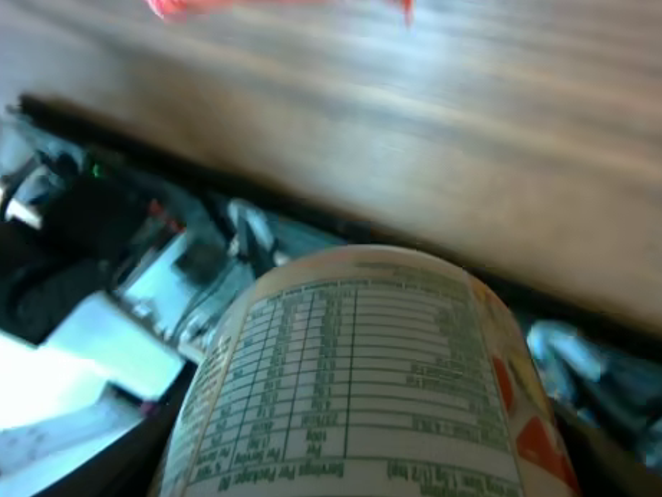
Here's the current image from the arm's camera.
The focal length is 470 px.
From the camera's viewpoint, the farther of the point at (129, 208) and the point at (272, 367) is the point at (129, 208).
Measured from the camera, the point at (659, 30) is 11 cm away.
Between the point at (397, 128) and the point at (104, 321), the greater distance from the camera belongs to the point at (104, 321).
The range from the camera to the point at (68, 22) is 29 cm.
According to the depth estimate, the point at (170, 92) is 29 cm from the camera.
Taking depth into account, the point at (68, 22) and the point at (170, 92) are 7 cm apart.
